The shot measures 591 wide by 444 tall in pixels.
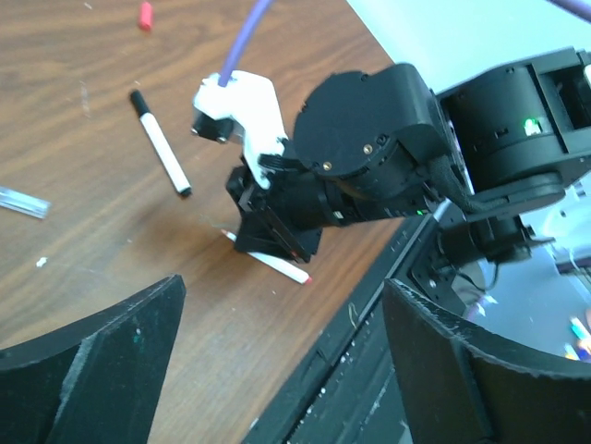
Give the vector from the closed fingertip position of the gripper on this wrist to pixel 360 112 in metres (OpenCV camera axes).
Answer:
(0.037, -0.079, 0.026)

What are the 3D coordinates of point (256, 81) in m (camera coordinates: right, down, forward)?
(-0.032, -0.100, 0.251)

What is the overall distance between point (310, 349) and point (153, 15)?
42.5cm

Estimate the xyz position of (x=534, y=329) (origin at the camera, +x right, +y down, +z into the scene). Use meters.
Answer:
(0.398, 0.179, 0.608)

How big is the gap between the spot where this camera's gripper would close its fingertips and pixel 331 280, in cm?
28.9

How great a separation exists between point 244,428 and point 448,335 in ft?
0.98

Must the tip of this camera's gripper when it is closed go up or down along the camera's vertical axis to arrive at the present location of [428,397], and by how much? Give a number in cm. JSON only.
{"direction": "down", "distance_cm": 2.2}

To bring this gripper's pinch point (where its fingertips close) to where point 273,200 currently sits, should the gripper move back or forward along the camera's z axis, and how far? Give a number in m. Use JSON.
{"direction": "forward", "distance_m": 0.116}

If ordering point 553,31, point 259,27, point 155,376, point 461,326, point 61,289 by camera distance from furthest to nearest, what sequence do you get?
point 553,31
point 259,27
point 61,289
point 155,376
point 461,326

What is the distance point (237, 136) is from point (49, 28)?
0.27m

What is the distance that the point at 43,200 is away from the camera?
297 millimetres

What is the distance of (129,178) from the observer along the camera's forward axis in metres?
0.34

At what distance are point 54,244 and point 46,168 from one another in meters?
0.07

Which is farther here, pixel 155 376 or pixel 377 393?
pixel 377 393

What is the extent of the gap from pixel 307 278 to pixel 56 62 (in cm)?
33.5

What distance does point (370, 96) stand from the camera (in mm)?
173

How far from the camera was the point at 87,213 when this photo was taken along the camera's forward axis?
1.033 ft

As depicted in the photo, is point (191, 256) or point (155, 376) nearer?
point (155, 376)

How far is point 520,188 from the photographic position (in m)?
0.20

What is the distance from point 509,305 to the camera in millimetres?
592

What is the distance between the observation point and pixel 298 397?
36.2 cm

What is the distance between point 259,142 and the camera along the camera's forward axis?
0.25 m

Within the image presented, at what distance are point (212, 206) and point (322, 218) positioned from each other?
0.16 meters

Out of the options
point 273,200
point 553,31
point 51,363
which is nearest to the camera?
point 51,363

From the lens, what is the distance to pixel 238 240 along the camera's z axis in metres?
0.36

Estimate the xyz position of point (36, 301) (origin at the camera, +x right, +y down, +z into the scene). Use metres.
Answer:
(-0.205, 0.059, 0.276)

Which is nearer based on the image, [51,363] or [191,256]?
[51,363]
